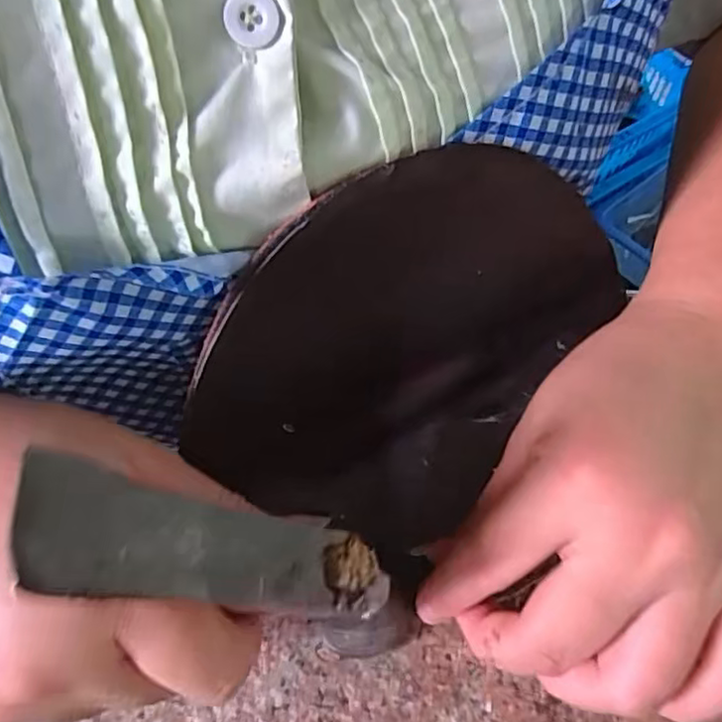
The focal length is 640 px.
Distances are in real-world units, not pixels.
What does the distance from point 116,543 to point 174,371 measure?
0.10 meters

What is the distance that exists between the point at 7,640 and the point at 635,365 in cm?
17.3

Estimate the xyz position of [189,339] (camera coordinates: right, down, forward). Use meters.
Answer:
(-0.051, -0.006, 0.190)

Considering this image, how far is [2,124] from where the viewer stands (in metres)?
0.14

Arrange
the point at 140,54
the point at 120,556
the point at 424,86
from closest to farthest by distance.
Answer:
the point at 120,556
the point at 140,54
the point at 424,86

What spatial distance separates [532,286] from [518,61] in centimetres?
7.7

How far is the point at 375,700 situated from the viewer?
214 mm

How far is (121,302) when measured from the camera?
165 millimetres

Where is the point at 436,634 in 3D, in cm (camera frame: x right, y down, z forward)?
(2.6, 9.5, 22.2)

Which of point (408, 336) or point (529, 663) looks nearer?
point (529, 663)

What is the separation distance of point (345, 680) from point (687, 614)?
0.11m

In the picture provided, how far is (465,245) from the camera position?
19.7 cm

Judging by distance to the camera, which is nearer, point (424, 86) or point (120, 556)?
point (120, 556)

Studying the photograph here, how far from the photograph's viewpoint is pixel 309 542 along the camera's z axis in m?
0.15

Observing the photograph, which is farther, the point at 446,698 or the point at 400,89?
the point at 446,698

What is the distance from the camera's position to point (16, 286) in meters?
0.15

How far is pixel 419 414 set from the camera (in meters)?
0.24

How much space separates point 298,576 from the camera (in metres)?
0.14

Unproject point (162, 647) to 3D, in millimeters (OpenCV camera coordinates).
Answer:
(-45, 65, 145)

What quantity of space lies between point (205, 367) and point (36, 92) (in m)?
0.08

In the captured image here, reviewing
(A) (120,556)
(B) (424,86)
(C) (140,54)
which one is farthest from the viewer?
(B) (424,86)

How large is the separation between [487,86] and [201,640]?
0.516 feet

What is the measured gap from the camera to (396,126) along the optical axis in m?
0.16
